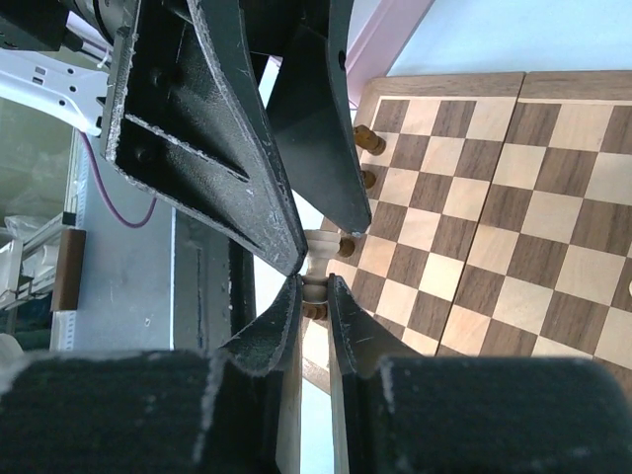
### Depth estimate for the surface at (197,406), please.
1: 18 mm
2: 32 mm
2

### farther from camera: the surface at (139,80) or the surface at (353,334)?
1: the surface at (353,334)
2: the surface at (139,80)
2

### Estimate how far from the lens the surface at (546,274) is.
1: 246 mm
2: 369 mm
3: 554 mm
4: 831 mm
1

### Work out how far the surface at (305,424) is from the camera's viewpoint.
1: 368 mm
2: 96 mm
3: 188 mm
1

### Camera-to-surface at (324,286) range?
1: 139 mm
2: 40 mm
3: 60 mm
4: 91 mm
1

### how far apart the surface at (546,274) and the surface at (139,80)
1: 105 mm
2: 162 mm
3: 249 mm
3

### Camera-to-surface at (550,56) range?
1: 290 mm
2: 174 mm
1

